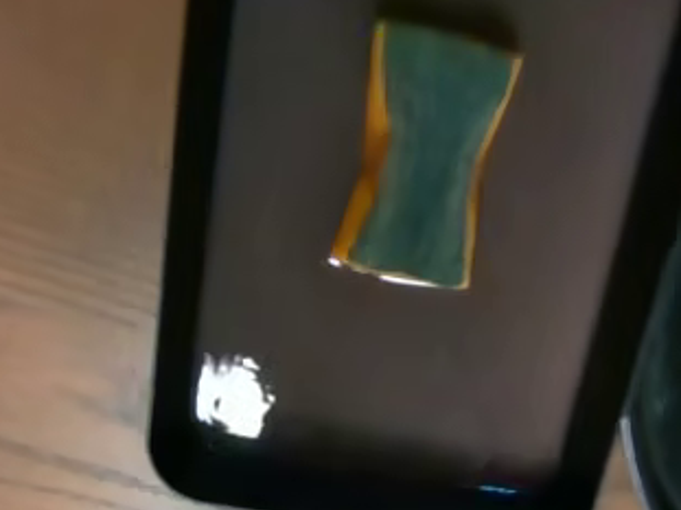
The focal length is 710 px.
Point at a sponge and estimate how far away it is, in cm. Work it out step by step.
Position in the image: (428, 154)
Opposite edges: (401, 282), (451, 33)
Size in the image = √((451 - 401)² + (282 - 33)²) = 254 px
True size ≈ 9.1 cm
Depth = focal length · true size / size in the image = 710 · 9.1 / 254 = 25.4 cm
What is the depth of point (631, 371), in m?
0.285
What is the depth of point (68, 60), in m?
0.274
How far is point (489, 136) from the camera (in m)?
0.267
